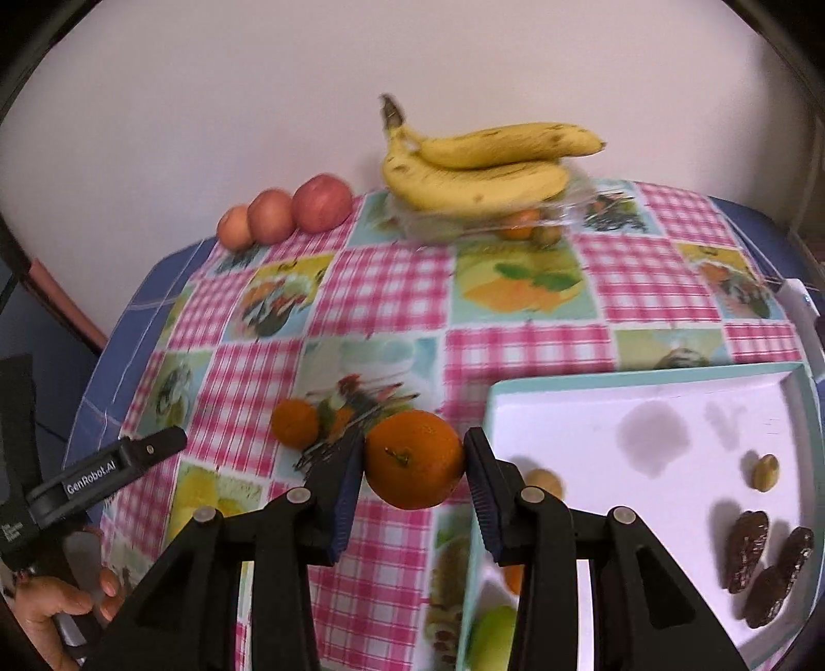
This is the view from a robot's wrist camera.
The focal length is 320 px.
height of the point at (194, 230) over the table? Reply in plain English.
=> Relative to the table, the height of the point at (194, 230) is 22 millimeters.
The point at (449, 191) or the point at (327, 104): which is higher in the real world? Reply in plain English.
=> Of the point at (449, 191) and the point at (327, 104), the point at (327, 104) is higher.
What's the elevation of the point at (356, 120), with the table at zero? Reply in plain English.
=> Measured up from the table, the point at (356, 120) is at 95 millimeters.
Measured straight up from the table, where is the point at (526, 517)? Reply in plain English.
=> Relative to the table, the height of the point at (526, 517) is 107 millimeters.
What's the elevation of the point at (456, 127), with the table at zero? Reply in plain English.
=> The point at (456, 127) is 61 millimeters above the table.
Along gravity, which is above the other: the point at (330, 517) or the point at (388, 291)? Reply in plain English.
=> The one that's higher is the point at (330, 517).
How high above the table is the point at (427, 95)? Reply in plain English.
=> Relative to the table, the height of the point at (427, 95) is 109 millimeters.
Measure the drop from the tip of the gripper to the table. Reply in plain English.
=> To bring its tips level with the table, the hand must descend 65 millimeters.
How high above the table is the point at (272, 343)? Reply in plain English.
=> Relative to the table, the height of the point at (272, 343) is 0 millimeters.
